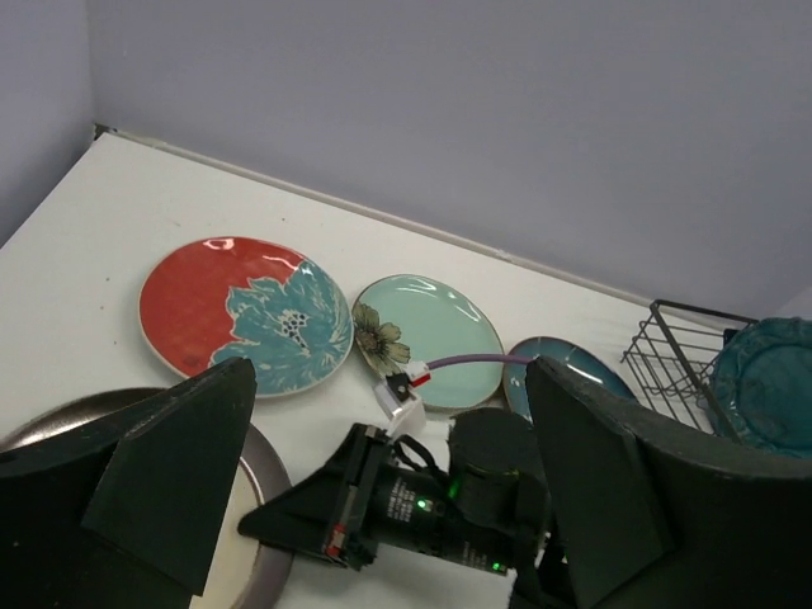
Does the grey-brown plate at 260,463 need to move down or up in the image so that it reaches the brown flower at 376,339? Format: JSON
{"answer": "up"}

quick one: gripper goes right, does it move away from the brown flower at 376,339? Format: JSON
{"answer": true}

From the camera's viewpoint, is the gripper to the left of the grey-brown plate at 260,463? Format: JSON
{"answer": false}

